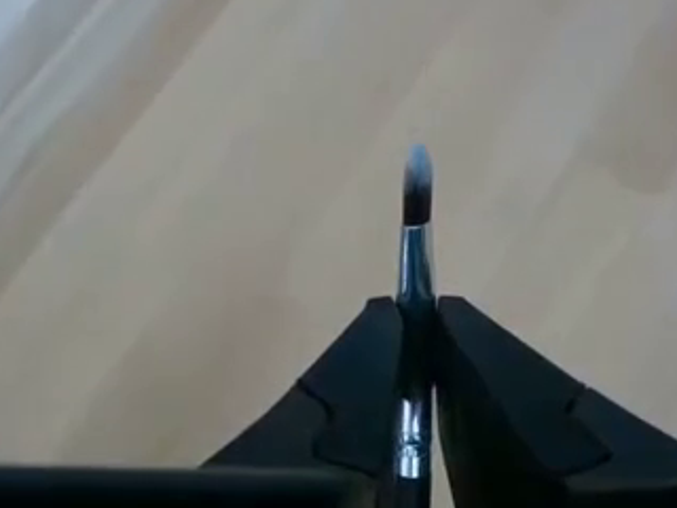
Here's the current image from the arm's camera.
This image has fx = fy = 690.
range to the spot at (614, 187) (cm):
33.7
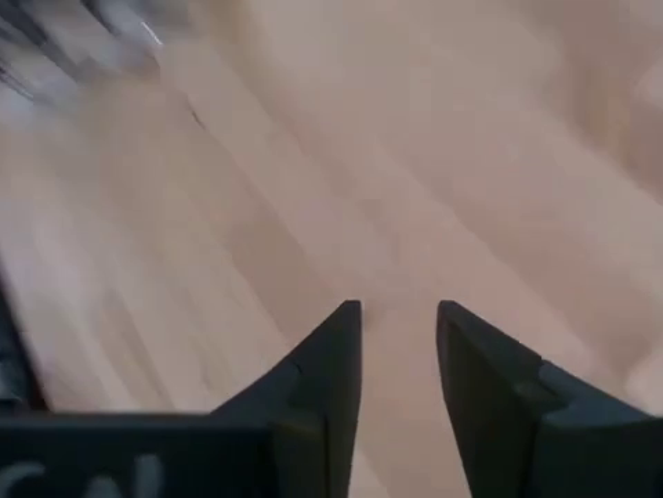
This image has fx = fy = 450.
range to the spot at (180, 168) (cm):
39.6
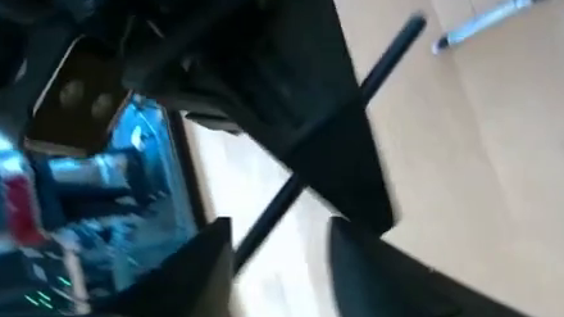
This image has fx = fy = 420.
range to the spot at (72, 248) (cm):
298.7
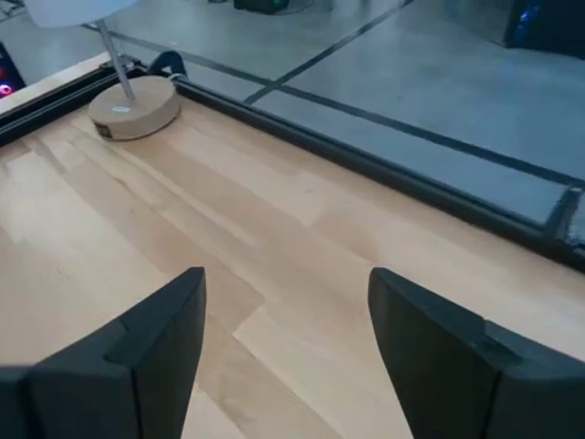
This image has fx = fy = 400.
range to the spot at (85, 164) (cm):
53.9
